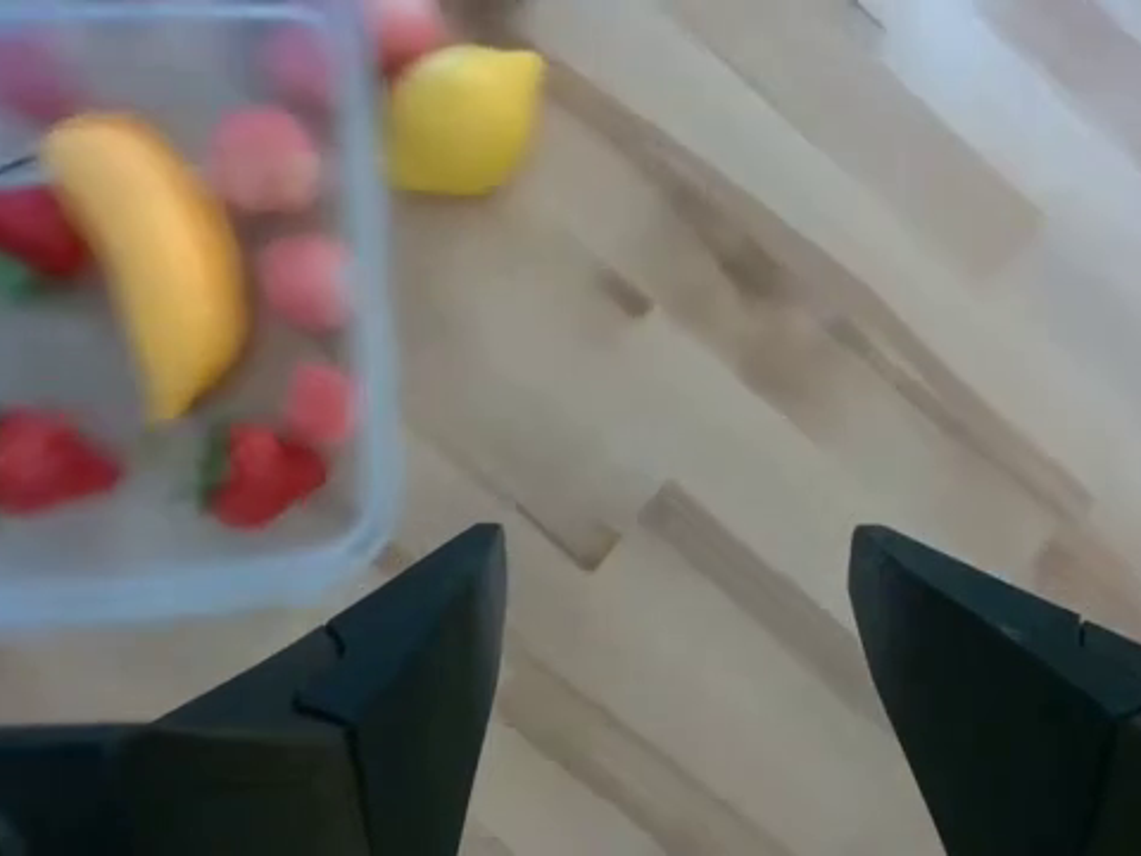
Query: If the robot must leave behind whichever item appears nearer the bottom of the photo, which of the small pink berry at pixel (305, 260) or the yellow lemon at pixel (464, 103) does it take?
[A] the small pink berry [B] the yellow lemon
Result: [B]
Query: Panning which way, left or right, would be a mistake if you want the small pink berry at pixel (305, 260) centred in the shot?
[A] right [B] left
Result: [A]
Query: If the screen darkens row by row starting at the top, which of the small pink berry at pixel (305, 260) or the yellow lemon at pixel (464, 103) goes dark first?
[A] the small pink berry [B] the yellow lemon
Result: [B]
